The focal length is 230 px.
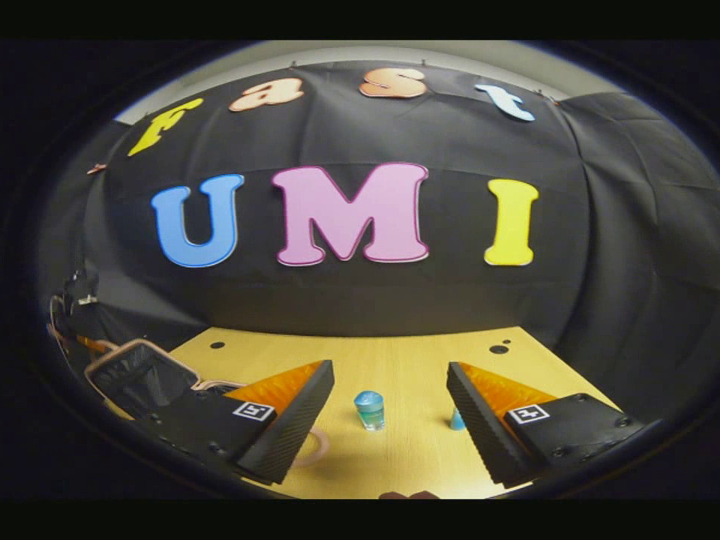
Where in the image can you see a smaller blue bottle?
(457, 419)

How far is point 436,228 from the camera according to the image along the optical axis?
542 millimetres

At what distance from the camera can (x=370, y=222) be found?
0.547 meters

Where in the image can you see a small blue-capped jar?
(370,409)

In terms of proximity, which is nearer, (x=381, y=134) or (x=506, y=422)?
(x=506, y=422)

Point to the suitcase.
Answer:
(136, 371)

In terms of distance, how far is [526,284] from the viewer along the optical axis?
561 millimetres

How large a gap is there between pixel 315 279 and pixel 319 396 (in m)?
0.510

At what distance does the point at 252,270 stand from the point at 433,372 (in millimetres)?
585

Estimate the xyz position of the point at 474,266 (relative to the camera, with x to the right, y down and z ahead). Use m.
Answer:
(0.307, -0.015, 0.562)

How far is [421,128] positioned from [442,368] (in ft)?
2.334

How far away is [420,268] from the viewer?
57.7 cm

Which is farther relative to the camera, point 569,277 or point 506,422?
point 569,277

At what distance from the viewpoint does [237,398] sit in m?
0.078

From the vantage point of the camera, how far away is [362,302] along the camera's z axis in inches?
24.40

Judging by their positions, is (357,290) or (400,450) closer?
(400,450)

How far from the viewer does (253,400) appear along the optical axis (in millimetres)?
80

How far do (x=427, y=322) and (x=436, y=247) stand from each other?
248 millimetres

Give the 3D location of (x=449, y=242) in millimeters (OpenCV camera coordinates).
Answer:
(227, -83, 550)

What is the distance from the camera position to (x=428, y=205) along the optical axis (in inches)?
20.73

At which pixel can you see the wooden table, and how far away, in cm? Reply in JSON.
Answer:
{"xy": [402, 360], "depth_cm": 54.0}
